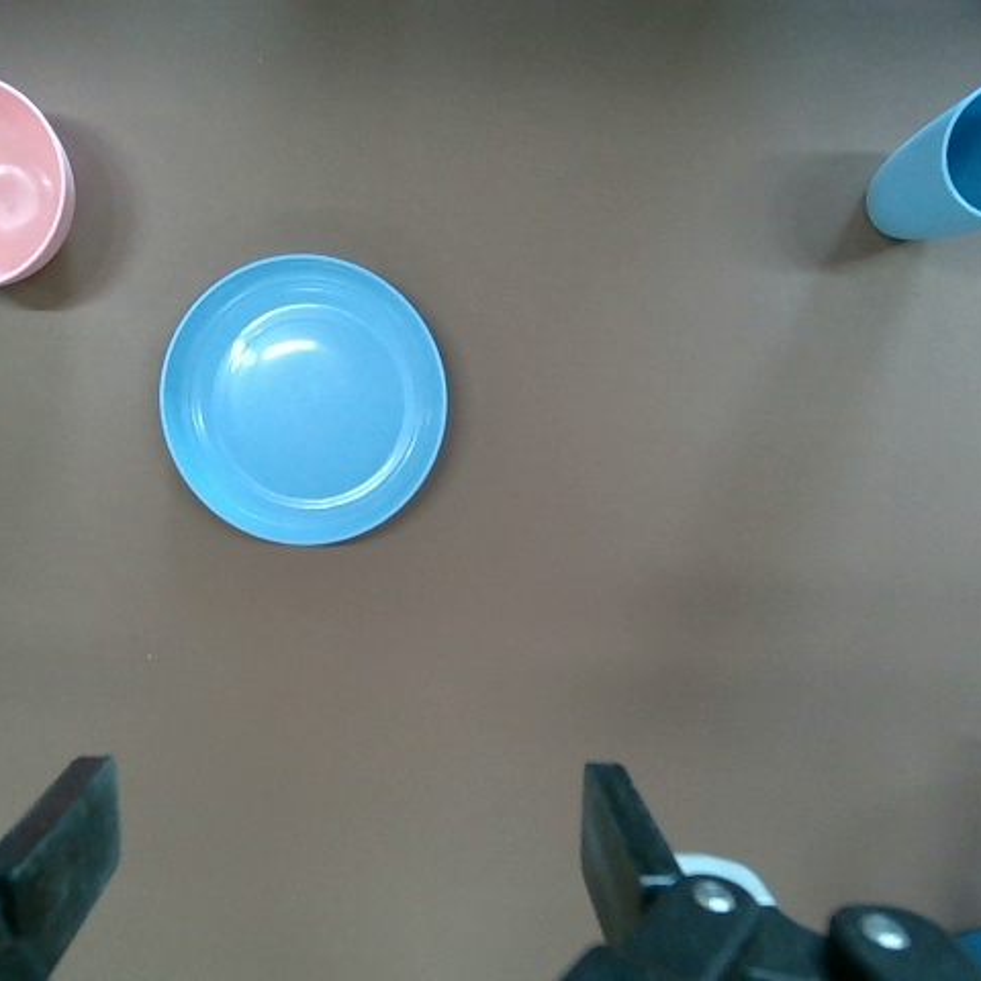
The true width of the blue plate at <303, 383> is 7.9 in.
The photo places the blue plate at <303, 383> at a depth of 22.3 in.
